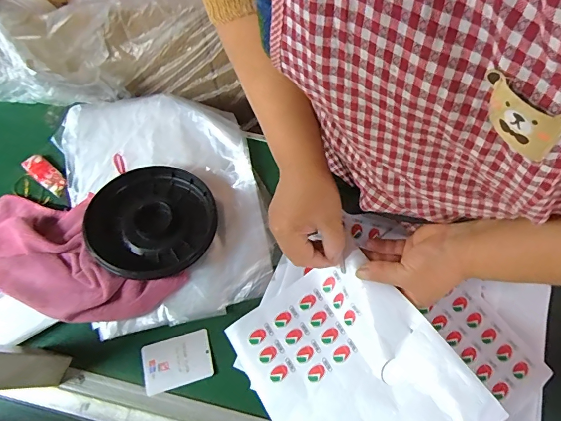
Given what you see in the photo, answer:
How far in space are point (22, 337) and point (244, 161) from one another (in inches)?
12.11

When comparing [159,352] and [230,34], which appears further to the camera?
[159,352]

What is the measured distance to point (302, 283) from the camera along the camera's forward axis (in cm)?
43.5

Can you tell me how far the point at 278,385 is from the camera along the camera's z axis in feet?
1.289

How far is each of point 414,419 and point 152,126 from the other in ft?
1.549

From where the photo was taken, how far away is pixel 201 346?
421 mm

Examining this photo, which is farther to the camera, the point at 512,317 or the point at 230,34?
the point at 512,317

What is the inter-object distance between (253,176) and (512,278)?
317 millimetres

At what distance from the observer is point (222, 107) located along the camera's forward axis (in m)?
0.652

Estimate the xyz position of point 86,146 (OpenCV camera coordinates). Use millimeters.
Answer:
(-253, -84, 520)

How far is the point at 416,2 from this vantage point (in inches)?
6.78

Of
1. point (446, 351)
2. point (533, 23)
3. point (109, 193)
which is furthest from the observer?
point (109, 193)

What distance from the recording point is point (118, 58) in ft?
1.825

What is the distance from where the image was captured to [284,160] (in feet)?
1.212

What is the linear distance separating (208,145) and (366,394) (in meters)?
0.359

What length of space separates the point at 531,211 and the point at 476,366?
0.242 meters

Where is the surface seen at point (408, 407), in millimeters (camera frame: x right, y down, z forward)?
(119, 183, 337)

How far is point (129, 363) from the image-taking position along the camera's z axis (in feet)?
1.382

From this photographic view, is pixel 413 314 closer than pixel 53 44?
Yes

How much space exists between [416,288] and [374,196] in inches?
3.94

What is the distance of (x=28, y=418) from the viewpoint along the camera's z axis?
0.407 meters

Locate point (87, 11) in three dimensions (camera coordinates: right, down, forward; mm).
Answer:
(-241, -251, 496)

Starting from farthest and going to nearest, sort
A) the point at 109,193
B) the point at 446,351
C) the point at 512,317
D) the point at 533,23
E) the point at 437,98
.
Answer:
the point at 109,193, the point at 512,317, the point at 446,351, the point at 437,98, the point at 533,23
